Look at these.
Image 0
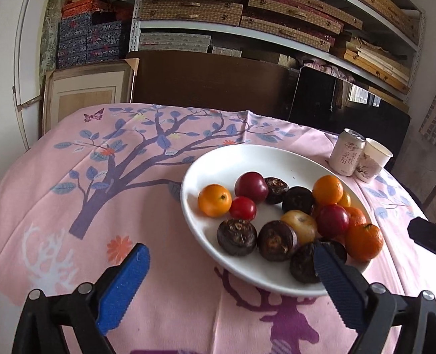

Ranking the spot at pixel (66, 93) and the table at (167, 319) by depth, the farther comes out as the spot at pixel (66, 93).
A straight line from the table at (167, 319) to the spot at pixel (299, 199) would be 19.5 cm long.
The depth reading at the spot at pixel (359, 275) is 6.7 cm.
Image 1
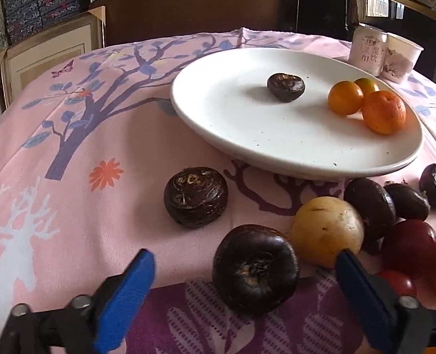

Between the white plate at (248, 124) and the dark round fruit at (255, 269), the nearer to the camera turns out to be the dark round fruit.
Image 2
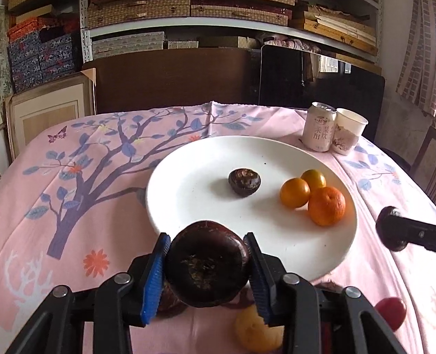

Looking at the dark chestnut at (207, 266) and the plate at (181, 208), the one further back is the plate.
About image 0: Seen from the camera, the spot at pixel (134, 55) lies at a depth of 92.0 cm.
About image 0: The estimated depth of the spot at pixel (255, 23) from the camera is 84.6 cm.
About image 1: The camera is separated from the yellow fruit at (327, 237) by 11.1 cm.
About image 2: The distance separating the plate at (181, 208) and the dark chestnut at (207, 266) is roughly 15.7 cm.
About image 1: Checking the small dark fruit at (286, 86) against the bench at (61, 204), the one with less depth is the bench.
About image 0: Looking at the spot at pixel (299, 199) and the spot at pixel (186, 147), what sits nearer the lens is the spot at pixel (299, 199).
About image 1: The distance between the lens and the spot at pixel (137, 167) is 18.9 cm.
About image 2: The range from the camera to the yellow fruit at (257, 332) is 12.0 cm.
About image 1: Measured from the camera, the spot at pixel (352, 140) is 19.8 cm away.
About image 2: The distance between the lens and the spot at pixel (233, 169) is 32.0 cm.
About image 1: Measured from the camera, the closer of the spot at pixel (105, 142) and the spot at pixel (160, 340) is the spot at pixel (160, 340).
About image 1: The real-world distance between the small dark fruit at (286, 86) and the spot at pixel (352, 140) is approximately 8.8 cm.
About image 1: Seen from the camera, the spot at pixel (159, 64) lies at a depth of 36.3 cm.
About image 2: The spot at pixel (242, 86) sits 106.6 cm from the camera.
